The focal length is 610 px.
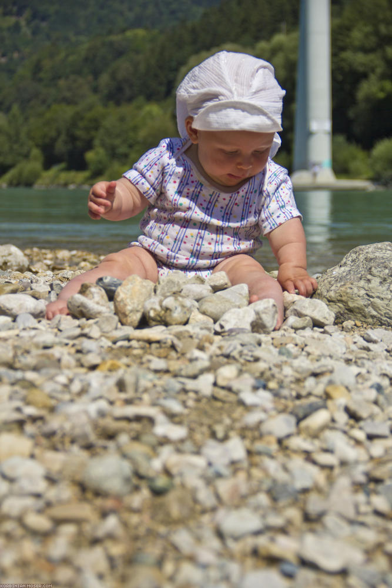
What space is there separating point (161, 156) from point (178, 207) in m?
0.25

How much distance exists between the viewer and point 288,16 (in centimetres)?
5447

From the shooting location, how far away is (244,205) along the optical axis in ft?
9.05

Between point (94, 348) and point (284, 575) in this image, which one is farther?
point (94, 348)

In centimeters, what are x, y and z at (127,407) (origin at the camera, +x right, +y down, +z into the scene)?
(-15, 25, 133)

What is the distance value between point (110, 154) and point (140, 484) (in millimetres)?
52368

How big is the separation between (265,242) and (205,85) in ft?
10.9

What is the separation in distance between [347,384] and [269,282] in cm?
83

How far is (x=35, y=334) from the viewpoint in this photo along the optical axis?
1857 millimetres

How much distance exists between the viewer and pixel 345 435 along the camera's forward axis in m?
1.39

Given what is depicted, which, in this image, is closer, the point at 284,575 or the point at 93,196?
the point at 284,575

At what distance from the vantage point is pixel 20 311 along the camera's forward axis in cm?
211

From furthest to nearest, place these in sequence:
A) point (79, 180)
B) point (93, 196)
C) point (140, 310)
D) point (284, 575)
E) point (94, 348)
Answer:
point (79, 180) → point (93, 196) → point (140, 310) → point (94, 348) → point (284, 575)

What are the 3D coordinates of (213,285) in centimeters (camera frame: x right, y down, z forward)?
(7, -4, 255)

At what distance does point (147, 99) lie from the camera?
73188 mm

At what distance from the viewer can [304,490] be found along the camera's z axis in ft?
3.89

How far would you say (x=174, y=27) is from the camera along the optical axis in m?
77.1

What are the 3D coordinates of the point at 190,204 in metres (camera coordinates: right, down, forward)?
(-0.02, -0.40, 2.72)

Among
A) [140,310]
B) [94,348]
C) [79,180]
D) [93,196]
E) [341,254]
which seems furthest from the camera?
[79,180]

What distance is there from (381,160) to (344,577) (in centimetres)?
2790

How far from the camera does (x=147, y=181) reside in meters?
2.76

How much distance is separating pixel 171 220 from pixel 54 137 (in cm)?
6329

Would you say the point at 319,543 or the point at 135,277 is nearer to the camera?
the point at 319,543
